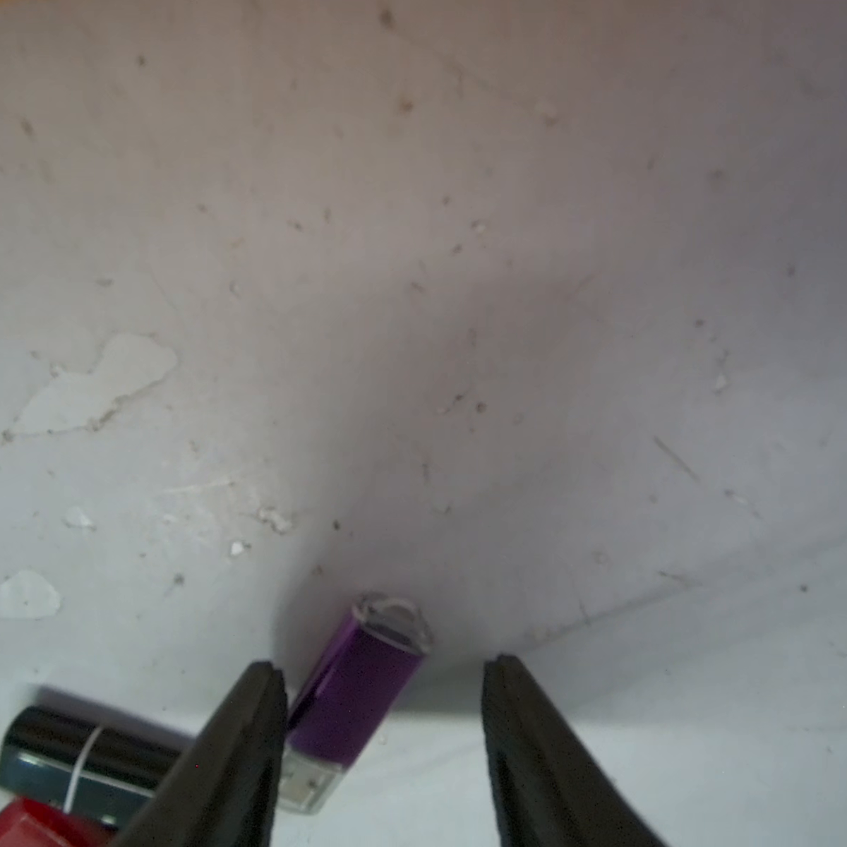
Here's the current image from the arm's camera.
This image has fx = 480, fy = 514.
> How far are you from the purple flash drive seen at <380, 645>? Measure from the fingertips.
0.009 m
